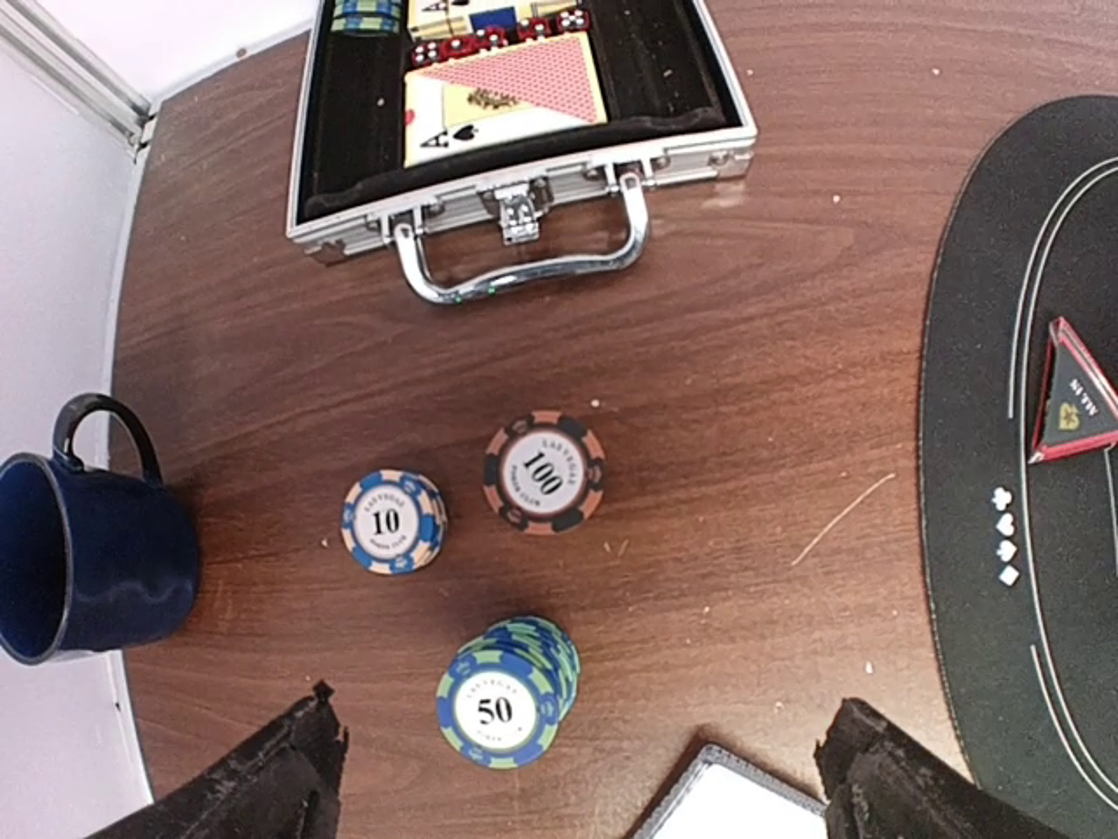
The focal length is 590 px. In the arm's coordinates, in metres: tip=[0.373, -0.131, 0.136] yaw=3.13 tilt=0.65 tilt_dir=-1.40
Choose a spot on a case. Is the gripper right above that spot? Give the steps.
Case: at (682, 126)
Where the gripper would land: (623, 645)
Error right in the image ≈ 0.029 m
Error up in the image ≈ 0.197 m
Image right, in the arm's axes = (cos(yaw), sin(yaw)) = (cos(3.13), sin(3.13)) = (-1.000, 0.012)
Image up, in the arm's axes = (-sin(yaw), cos(yaw)) = (-0.012, -1.000)
Move = error right × image right + error up × image up = 0.029 × (-1.000, 0.012) + 0.197 × (-0.012, -1.000) = (-0.031, -0.197) m
New position = tip + move = (0.373, -0.131) + (-0.031, -0.197) = (0.342, -0.328) m
Distance to move = √((-0.031)² + (-0.197)²) = 0.199 m
Lined up (within 0.02 m)? 0.199 ≥ 0.02, so no
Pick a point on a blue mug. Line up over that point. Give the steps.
Blue mug: at (98, 546)
Where the gripper would land: (623, 645)
Error right in the image ≈ -0.198 m
Error up in the image ≈ 0.026 m
Image right, in the arm's axes = (cos(yaw), sin(yaw)) = (cos(3.13), sin(3.13)) = (-1.000, 0.012)
Image up, in the arm's axes = (-sin(yaw), cos(yaw)) = (-0.012, -1.000)
Move = error right × image right + error up × image up = -0.198 × (-1.000, 0.012) + 0.026 × (-0.012, -1.000) = (0.198, -0.028) m
New position = tip + move = (0.373, -0.131) + (0.198, -0.028) = (0.571, -0.159) m
Distance to move = √(0.198² + (-0.028)²) = 0.200 m
Lined up before moving (within 0.02 m)? 0.200 ≥ 0.02, so no
